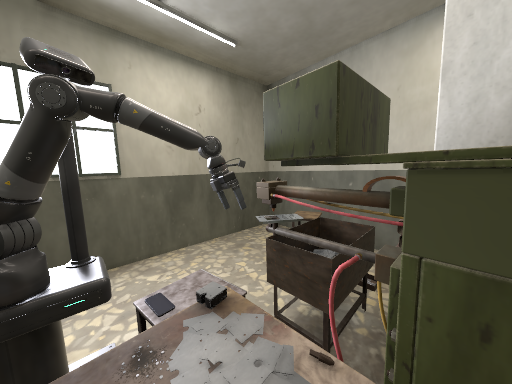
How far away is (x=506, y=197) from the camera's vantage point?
276 mm

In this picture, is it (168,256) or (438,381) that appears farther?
(168,256)

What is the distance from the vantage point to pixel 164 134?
59.9 centimetres

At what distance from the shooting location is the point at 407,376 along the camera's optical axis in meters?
0.389

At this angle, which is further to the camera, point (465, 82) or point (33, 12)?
point (33, 12)

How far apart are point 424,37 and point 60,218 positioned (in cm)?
438.0

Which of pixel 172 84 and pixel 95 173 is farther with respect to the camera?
pixel 172 84

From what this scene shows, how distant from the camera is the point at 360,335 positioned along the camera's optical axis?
1.357 metres

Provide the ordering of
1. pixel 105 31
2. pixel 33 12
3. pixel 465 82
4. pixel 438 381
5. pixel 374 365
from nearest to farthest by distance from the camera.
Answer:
pixel 438 381 → pixel 465 82 → pixel 374 365 → pixel 33 12 → pixel 105 31

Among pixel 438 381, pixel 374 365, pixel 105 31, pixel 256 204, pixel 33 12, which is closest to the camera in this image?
pixel 438 381

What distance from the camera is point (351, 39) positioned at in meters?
2.553

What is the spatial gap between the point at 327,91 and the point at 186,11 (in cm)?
245.5

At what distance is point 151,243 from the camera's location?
8.769 feet

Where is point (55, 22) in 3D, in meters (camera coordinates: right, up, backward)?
(-1.986, 1.679, -1.941)

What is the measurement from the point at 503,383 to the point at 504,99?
0.840m

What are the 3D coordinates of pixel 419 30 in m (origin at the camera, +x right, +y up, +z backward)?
(1.818, 1.796, -2.179)

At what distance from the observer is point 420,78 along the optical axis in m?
2.213

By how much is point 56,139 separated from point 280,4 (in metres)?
2.403

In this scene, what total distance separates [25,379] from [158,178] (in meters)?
2.311

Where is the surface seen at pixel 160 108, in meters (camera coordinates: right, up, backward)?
(-1.283, 1.122, -2.634)

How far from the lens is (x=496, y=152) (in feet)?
0.918

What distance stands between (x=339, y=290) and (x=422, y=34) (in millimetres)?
2876

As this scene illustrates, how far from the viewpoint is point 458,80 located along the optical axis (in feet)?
2.400
